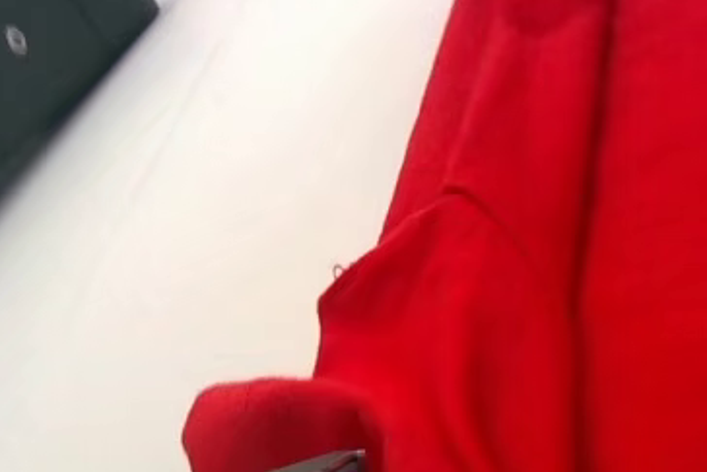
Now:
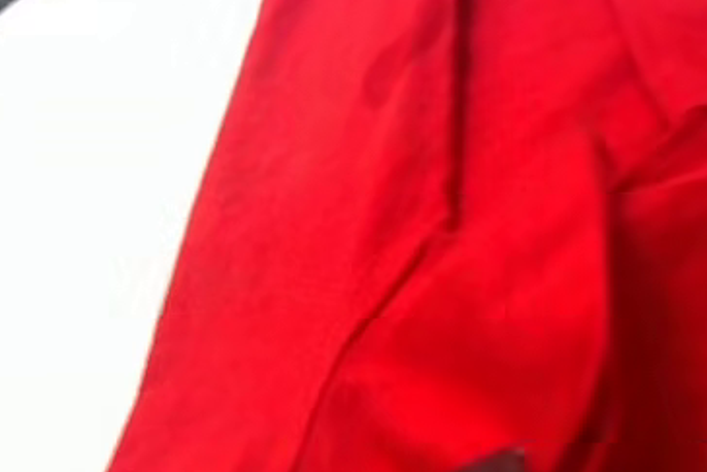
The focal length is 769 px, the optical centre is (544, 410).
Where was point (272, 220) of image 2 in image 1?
[524, 130]
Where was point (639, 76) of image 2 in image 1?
out of view
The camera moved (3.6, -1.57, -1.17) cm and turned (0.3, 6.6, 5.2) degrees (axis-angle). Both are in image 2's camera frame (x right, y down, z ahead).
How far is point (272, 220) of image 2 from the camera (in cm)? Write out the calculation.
In image 1: (524, 130)
Lens distortion: small
Without the rotation = (524, 130) rotated by (-0.3, -6.6, -5.2) degrees = (409, 138)
Shift in x = 409 − 272 = 137 px
Pixels from centre = 409 − 544 = -135 px
Depth = (focal length × move right − pixels from centre × move ahead) ÷ shift = (769 × 3.6 − (-135) × (-1.17)) ÷ 137 = (2768.4 − 157.95) ÷ 137 = 2610.45 ÷ 137 = 19.1 cm
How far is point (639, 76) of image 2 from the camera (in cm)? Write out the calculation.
In image 1: out of view, so can't triangulate
Depth by eye ≈ 18.1 cm
